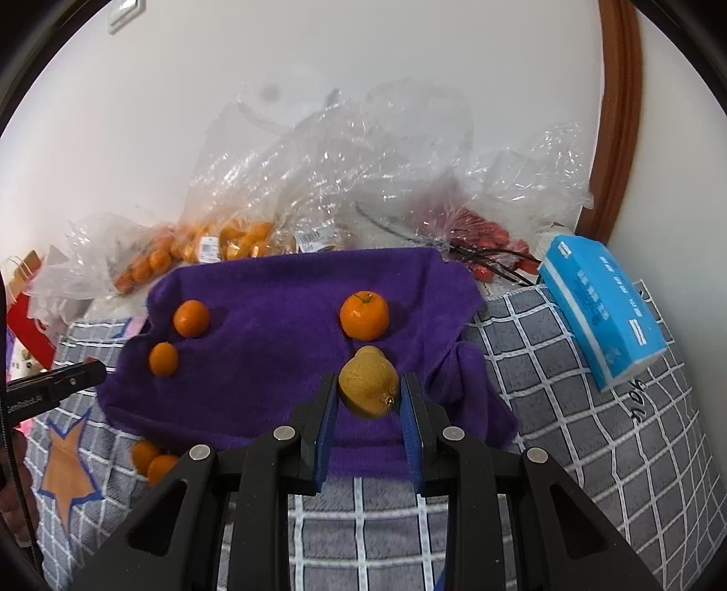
Query: After a pan to centre the blue tissue pack that goes twice as far as needed, on which side of centre does the blue tissue pack end up, left or right?
A) left
B) right
Result: A) left
Query: Is the claim 'the blue tissue pack is nearer the camera than the yellow-brown round fruit located at <367, 380>' true?
A) no
B) yes
Result: A) no
Query: To line the blue tissue pack up vertically with the yellow-brown round fruit located at <367, 380> in the picture, must the blue tissue pack slide to the left?
A) yes
B) no
Result: A) yes
